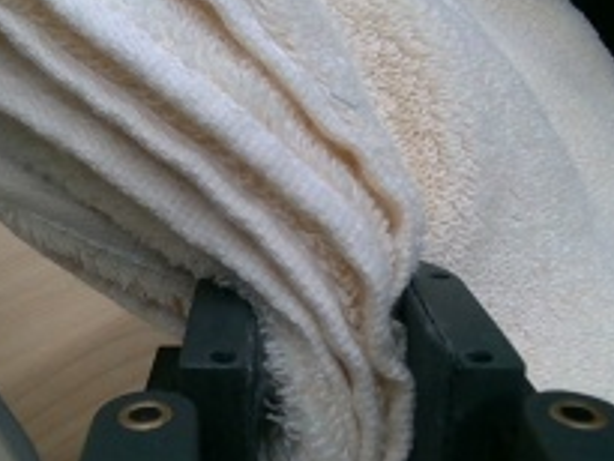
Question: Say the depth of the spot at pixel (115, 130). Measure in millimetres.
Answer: 81 millimetres

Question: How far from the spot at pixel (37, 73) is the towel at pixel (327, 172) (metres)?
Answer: 0.040 metres

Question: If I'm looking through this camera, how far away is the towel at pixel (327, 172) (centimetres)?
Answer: 9.2 centimetres

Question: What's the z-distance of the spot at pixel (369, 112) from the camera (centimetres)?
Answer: 9.7 centimetres

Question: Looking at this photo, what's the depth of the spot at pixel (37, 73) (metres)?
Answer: 0.081 metres

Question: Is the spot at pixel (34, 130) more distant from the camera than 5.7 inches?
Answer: No

